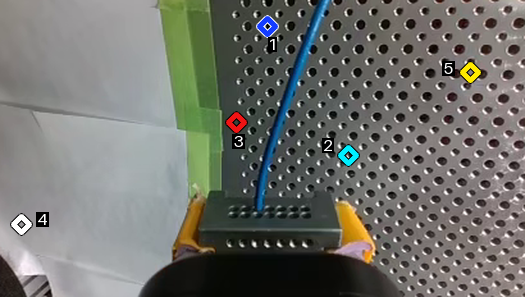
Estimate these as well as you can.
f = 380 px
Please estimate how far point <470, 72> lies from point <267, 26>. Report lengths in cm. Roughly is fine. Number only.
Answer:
18
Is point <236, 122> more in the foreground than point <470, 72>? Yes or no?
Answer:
no
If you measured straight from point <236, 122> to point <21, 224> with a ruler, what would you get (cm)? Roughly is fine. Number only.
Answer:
39
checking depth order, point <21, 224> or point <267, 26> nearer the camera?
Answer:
point <267, 26>
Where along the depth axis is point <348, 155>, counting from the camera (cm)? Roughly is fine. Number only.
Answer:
38
